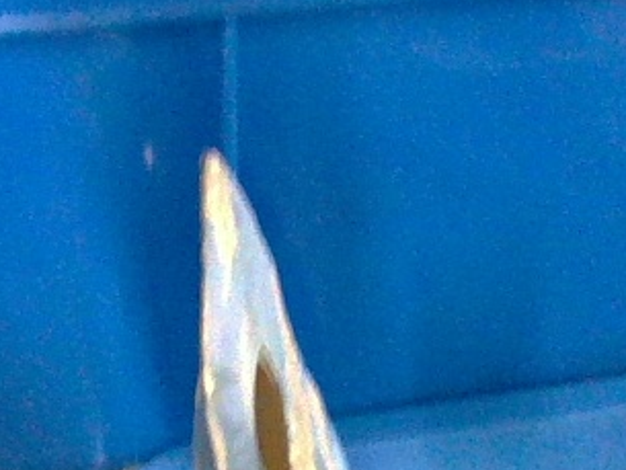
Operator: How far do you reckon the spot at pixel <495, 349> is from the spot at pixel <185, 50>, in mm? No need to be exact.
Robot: That's roughly 138mm.
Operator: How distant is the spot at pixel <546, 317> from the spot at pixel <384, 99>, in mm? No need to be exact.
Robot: 98mm or so.
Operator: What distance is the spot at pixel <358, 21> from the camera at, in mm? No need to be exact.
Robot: Roughly 178mm.
